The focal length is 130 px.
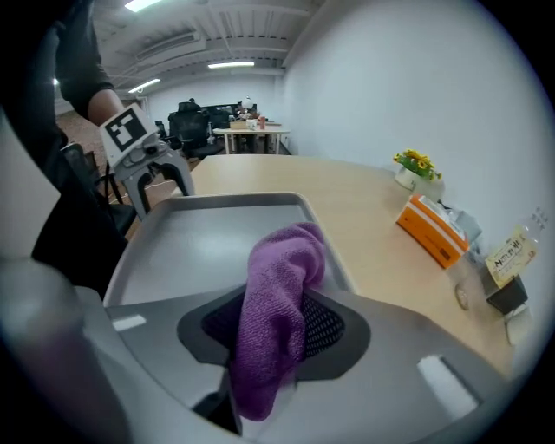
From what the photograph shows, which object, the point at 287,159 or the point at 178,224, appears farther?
the point at 287,159

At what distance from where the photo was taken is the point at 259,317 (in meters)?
0.07

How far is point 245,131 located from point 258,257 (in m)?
1.54

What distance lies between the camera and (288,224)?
192mm

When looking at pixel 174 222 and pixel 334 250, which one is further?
pixel 174 222

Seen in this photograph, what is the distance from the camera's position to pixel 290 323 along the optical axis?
0.07 m

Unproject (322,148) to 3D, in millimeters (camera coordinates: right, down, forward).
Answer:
(580, -908, 1513)

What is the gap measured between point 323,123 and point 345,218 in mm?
1712

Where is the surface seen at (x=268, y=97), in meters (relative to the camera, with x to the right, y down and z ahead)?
(-0.273, -3.790, 3.182)

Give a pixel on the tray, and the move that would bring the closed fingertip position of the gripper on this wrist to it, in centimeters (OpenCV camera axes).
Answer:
(205, 239), offset (-9.0, -2.5, 5.4)

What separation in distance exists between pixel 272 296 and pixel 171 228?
0.19 metres

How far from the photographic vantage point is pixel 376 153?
0.73 m

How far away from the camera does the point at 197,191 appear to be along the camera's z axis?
27.0cm

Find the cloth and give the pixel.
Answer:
(280,305)

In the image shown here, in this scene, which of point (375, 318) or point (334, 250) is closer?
point (375, 318)

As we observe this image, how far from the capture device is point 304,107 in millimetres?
1815

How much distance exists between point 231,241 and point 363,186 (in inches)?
16.22

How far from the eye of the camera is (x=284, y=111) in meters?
3.14

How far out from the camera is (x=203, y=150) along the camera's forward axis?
175.2 cm
